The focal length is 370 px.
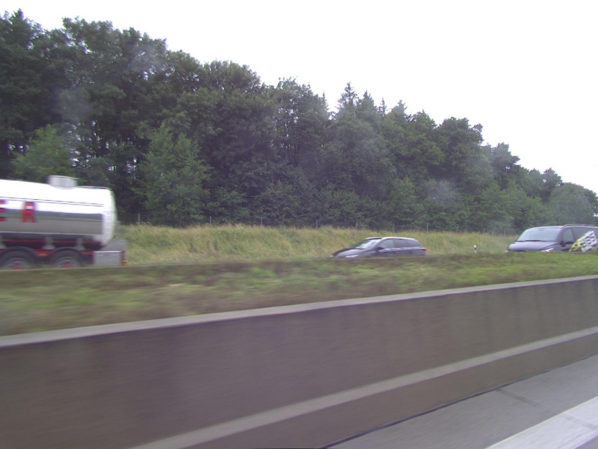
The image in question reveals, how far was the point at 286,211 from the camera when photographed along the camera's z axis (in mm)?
44300

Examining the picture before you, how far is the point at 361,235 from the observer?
114 ft

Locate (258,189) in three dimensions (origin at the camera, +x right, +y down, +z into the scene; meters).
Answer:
(-5.34, -4.37, 48.29)

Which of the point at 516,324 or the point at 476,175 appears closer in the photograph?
the point at 516,324

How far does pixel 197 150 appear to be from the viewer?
4331cm

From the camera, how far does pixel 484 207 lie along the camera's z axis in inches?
2392

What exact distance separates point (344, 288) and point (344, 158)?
48.2 meters

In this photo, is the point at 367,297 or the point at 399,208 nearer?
the point at 367,297

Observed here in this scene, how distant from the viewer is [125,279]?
387cm

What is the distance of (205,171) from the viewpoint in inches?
1540

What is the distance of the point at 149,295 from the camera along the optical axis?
3.25m

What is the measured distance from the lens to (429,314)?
3.30m

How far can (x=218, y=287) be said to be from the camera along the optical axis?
3.64 m

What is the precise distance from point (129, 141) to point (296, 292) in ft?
147

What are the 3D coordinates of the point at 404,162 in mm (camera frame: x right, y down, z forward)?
(17180, -9643, 60236)

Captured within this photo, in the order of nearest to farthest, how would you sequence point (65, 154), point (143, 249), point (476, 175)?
point (143, 249) < point (65, 154) < point (476, 175)

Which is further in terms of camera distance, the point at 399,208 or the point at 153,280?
the point at 399,208

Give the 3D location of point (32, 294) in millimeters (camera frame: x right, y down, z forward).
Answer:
(-2361, 598, 3232)

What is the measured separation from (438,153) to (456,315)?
63.8m

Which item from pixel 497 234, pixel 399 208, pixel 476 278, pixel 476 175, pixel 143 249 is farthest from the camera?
pixel 476 175

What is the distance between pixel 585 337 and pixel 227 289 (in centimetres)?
438

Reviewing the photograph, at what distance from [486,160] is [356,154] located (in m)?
28.1

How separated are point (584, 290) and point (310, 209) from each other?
4141cm
